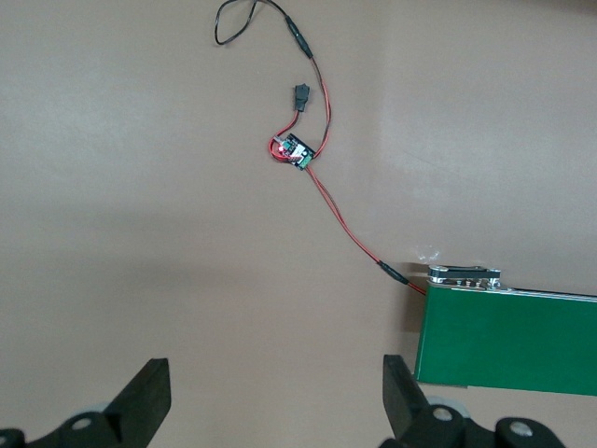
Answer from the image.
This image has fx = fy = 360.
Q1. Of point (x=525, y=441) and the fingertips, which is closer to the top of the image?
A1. The fingertips are nearer the top of the image than point (x=525, y=441).

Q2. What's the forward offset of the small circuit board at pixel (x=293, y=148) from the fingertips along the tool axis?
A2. The remaining forward travel before the fingers are even with the small circuit board at pixel (x=293, y=148) is 39.6 cm.

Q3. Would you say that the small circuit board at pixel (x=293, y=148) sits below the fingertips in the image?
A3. No.

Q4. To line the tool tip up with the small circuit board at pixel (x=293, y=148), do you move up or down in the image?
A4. In the camera picture, the vertical way to aim at the small circuit board at pixel (x=293, y=148) is up.

